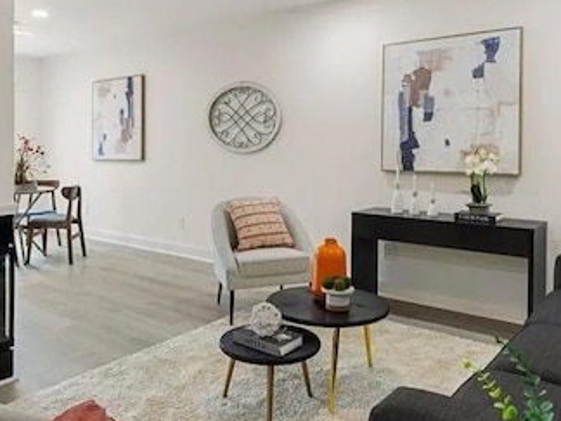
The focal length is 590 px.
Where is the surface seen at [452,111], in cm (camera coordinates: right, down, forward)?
(129, -74, 456)

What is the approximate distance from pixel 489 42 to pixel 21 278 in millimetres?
4567

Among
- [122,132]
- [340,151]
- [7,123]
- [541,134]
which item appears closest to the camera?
[7,123]

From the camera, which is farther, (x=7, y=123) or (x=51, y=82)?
(x=51, y=82)

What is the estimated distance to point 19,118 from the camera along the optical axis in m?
8.34

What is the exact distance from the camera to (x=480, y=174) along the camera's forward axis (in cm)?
426

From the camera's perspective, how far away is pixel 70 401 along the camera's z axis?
9.40 ft

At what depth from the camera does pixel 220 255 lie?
4337mm

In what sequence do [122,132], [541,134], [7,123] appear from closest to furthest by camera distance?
[7,123]
[541,134]
[122,132]

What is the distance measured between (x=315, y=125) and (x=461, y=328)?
89.1 inches

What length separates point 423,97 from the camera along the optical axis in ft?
15.4

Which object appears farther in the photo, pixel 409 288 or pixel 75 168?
pixel 75 168

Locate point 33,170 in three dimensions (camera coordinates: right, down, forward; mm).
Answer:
(-3511, -560, 8362)

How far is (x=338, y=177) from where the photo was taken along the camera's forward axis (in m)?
5.34

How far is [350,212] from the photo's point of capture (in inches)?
207

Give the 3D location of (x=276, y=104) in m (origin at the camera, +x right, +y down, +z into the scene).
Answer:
(-0.05, -1.01, 5.79)

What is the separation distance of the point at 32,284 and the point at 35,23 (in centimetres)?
279

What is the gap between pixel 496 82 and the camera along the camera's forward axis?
14.3ft

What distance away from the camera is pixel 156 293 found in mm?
5065

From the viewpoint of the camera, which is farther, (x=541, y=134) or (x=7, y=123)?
(x=541, y=134)

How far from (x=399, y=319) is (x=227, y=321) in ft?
4.17

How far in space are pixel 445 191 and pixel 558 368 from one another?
265 cm

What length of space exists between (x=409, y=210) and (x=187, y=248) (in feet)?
9.48
